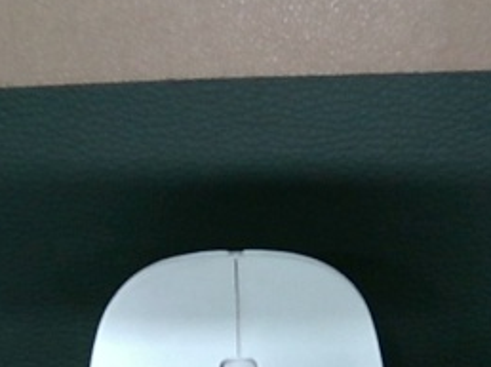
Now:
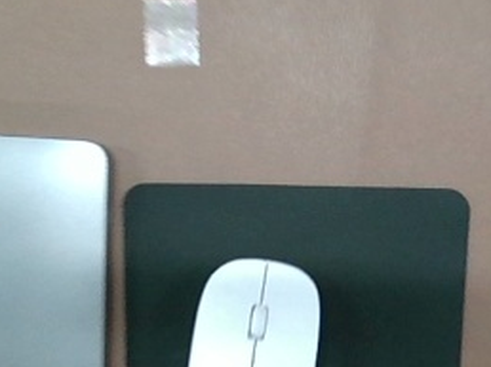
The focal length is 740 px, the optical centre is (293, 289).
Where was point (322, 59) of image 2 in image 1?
out of view
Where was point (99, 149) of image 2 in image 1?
out of view
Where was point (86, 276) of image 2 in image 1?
out of view
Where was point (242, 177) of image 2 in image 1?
[177, 64]
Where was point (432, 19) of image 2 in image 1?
out of view
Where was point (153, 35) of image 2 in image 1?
out of view
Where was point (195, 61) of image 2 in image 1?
out of view
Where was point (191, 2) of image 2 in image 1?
out of view
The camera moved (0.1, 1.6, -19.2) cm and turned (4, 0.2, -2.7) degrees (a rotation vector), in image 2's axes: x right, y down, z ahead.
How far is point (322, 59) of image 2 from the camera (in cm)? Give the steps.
In image 1: out of view, so can't triangulate
Depth by eye ≈ 33.7 cm
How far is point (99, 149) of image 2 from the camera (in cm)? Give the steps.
In image 1: out of view, so can't triangulate
Depth by eye ≈ 33.6 cm
